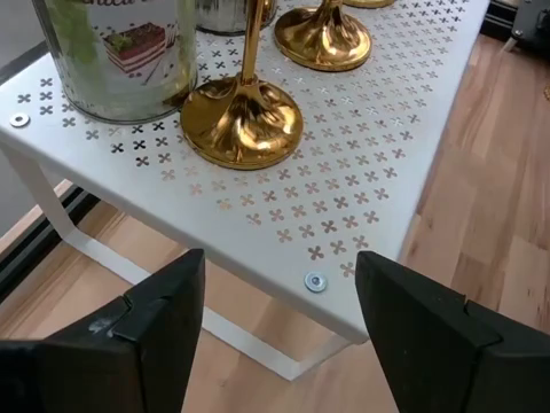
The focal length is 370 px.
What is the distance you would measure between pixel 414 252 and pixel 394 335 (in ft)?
0.980

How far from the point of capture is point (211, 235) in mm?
168

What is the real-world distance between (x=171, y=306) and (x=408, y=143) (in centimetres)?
18.2

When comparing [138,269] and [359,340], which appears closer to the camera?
[359,340]

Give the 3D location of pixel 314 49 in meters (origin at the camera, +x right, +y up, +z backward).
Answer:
(0.025, 0.101, -0.241)

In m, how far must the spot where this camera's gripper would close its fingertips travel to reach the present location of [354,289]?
0.064

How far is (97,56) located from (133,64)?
16 mm

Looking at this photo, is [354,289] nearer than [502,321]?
No

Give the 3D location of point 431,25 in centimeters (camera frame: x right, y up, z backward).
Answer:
(11.7, 13.6, -28.7)

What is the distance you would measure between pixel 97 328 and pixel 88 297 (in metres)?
0.273

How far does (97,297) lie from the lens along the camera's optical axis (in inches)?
11.73

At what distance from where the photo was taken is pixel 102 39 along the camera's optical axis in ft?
0.511

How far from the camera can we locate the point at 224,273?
326 millimetres

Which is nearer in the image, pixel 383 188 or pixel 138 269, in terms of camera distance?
pixel 383 188

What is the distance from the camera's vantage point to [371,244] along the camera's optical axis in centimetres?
17.7

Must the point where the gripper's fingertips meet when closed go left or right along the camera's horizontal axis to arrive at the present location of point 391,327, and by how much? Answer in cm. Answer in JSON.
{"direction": "right", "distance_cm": 2.4}

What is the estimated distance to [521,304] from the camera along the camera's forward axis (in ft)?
1.152

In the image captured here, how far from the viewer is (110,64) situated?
166 mm

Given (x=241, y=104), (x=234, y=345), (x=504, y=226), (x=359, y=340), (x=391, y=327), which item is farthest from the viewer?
(x=504, y=226)

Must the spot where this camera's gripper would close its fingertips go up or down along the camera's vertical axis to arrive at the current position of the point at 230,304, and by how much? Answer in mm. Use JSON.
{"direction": "down", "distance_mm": 63}

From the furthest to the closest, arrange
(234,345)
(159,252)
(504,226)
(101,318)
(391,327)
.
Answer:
(504,226) → (159,252) → (234,345) → (391,327) → (101,318)

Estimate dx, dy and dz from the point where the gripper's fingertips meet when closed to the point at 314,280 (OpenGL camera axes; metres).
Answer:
(0.014, -0.012, -0.053)

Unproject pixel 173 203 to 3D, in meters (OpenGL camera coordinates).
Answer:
(-0.049, 0.001, -0.175)

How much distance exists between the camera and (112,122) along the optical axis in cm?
19.4

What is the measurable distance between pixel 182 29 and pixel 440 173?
34.3 cm

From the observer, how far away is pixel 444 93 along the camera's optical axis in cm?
24.6

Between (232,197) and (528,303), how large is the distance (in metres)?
0.320
